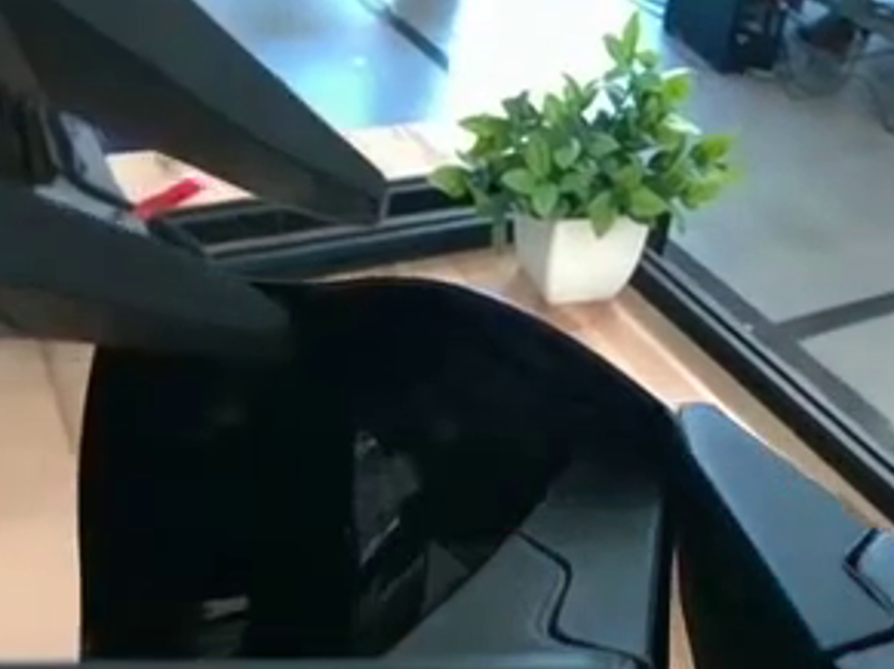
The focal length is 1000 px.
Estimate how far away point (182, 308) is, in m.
0.109
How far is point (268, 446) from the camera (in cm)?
12.6
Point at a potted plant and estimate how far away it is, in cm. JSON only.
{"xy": [585, 167], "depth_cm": 56.2}
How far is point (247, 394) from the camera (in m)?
0.125
